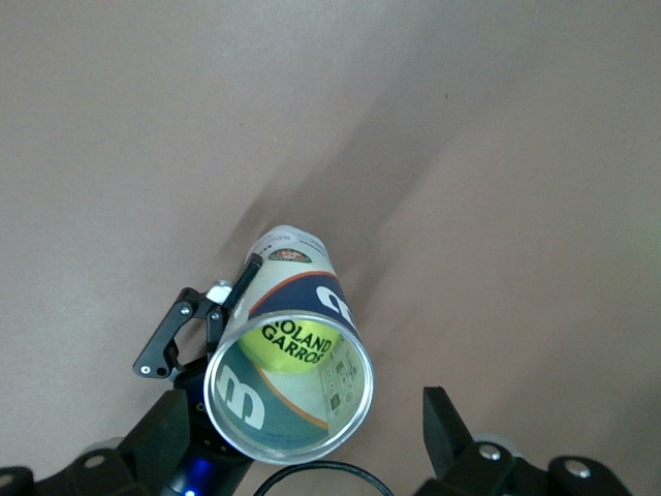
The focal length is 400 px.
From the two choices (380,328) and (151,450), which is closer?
(151,450)

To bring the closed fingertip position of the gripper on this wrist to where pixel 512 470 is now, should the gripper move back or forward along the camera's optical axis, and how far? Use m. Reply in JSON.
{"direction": "back", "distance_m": 0.065}

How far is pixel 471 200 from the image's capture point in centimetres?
38.5

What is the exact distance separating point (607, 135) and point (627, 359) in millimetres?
277

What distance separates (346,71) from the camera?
0.333 meters

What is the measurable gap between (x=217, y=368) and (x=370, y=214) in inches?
8.84

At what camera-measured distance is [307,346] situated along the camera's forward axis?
0.779 feet

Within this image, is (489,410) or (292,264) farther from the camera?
(489,410)

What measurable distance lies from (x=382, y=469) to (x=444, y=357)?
0.160 metres

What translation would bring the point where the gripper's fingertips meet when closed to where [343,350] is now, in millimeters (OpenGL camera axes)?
(17, 2, -65)

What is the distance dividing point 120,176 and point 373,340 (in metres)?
0.282

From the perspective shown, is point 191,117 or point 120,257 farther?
point 120,257

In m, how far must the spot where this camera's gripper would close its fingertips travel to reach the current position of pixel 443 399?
0.057

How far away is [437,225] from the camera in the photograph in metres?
0.388

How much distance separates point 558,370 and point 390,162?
32.5 centimetres

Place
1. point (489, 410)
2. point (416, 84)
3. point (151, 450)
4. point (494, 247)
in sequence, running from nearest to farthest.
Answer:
point (151, 450), point (416, 84), point (494, 247), point (489, 410)

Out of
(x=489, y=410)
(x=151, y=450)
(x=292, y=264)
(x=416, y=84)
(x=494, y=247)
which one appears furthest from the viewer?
(x=489, y=410)

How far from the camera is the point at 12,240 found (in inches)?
13.07

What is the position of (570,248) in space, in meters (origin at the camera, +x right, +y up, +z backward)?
(0.251, 0.001, -0.420)

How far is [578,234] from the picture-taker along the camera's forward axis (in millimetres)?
416

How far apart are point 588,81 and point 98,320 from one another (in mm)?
503

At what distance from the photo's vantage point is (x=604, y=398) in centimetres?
49.4

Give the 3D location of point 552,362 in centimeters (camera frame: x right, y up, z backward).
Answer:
(25.5, -13.1, -46.2)

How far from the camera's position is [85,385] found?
0.382 meters

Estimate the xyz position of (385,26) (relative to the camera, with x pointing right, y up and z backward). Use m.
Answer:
(0.043, 0.184, -0.327)

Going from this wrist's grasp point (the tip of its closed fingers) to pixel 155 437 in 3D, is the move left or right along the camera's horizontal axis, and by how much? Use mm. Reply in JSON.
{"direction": "left", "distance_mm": 43}

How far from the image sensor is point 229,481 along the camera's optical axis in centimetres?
27.8
